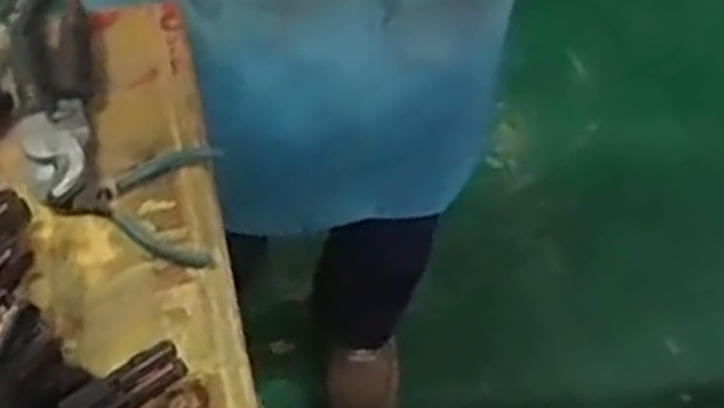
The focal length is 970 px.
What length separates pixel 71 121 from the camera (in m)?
0.684

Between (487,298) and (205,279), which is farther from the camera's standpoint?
(487,298)

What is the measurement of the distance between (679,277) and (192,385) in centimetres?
160.3

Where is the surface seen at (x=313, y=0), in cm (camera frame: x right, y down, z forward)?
(-4.1, -17.0, 81.5)

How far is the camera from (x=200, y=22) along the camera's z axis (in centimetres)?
81.4

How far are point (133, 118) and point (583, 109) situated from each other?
1.474 metres

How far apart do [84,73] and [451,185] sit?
45.1 cm

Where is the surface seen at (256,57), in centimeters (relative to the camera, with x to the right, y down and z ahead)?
(-9.4, -12.9, 85.6)

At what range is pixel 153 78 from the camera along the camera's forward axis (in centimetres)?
72.8

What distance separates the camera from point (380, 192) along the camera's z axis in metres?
1.013

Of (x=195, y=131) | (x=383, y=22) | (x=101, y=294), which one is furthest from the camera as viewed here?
(x=383, y=22)

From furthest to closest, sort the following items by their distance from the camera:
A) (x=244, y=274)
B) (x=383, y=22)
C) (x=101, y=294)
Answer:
(x=244, y=274) > (x=383, y=22) > (x=101, y=294)

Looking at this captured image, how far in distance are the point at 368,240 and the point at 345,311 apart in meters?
0.117

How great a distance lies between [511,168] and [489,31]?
0.899m

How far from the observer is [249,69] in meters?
0.860

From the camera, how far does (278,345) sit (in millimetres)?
1499

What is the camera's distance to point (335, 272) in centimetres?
151.9

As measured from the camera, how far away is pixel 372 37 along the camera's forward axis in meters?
0.862

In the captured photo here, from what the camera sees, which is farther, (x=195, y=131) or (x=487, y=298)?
(x=487, y=298)

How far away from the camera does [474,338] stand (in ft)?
4.882

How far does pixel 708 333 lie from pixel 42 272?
1.663m

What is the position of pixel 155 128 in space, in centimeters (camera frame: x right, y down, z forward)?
(-15.2, -5.6, 70.7)

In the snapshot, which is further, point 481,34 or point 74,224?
point 481,34
